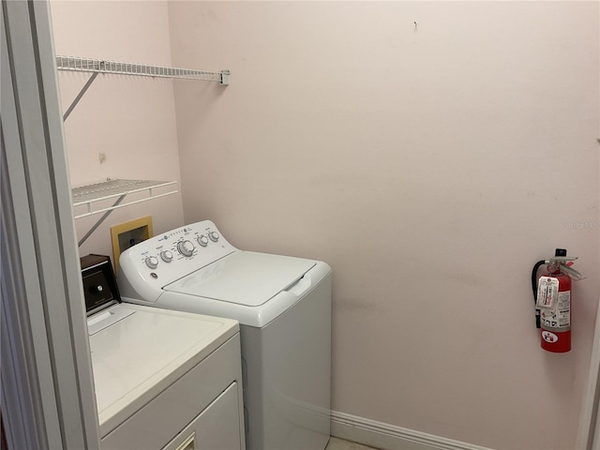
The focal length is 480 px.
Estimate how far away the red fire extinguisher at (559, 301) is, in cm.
167.9
